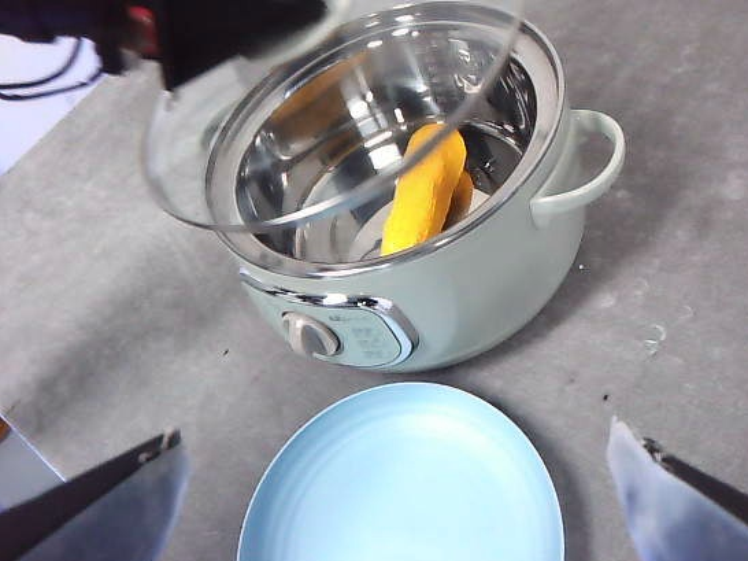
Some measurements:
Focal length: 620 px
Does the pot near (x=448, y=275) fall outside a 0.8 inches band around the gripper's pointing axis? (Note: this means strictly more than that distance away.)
yes
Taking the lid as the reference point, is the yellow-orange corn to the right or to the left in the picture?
right
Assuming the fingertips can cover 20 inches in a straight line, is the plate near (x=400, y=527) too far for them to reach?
no
